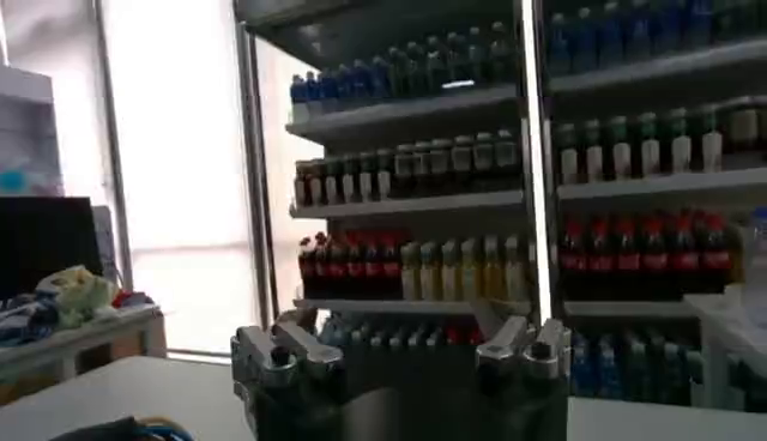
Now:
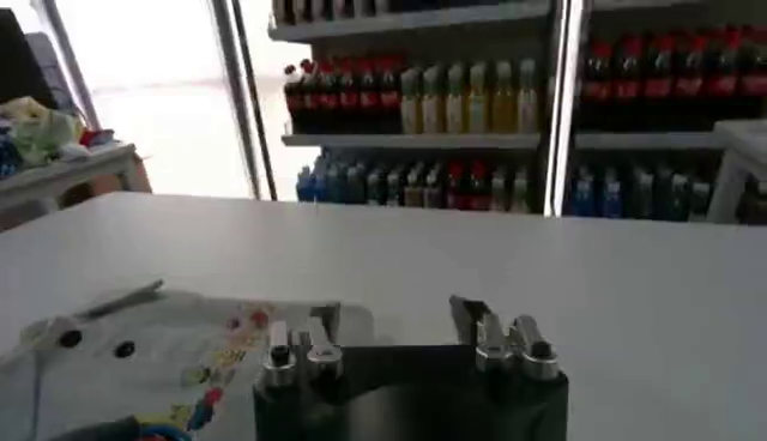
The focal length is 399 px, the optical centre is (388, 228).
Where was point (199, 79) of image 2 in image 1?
[226, 249]
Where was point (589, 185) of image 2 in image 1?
[583, 350]
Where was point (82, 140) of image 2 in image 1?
[114, 302]
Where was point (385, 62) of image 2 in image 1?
[388, 237]
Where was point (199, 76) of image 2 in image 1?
[226, 246]
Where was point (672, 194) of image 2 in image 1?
[667, 362]
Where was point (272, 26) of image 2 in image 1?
[293, 207]
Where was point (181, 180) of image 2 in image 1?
[196, 335]
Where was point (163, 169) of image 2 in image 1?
[181, 324]
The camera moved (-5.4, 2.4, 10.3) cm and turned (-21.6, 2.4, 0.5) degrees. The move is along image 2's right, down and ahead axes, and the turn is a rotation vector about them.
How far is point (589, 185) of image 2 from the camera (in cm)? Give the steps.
In image 1: (583, 350)
Lens distortion: small
With the camera's turn undone = (583, 350) rotated by (21.6, -2.4, -0.5) degrees = (556, 194)
Parallax in x = 556 − 589 = -33 px
Pixels from centre = 556 − 388 = 168 px
Depth = (focal length × move right − pixels from centre × move ahead) ÷ parallax = (399 × (-5.4) − 168 × 10.3) ÷ (-33) = (-2154.6 − 1730.4) ÷ (-33) = -3885 ÷ (-33) = 117.7 cm
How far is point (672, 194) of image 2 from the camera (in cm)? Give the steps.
In image 1: (667, 362)
Lens distortion: small
With the camera's turn undone = (667, 362) rotated by (21.6, -2.4, -0.5) degrees = (630, 203)
Parallax in x = 630 − 672 = -42 px
Pixels from centre = 630 − 388 = 242 px
Depth = (focal length × move right − pixels from centre × move ahead) ÷ parallax = (399 × (-5.4) − 242 × 10.3) ÷ (-42) = (-2154.6 − 2492.6) ÷ (-42) = -4647.2 ÷ (-42) = 110.6 cm
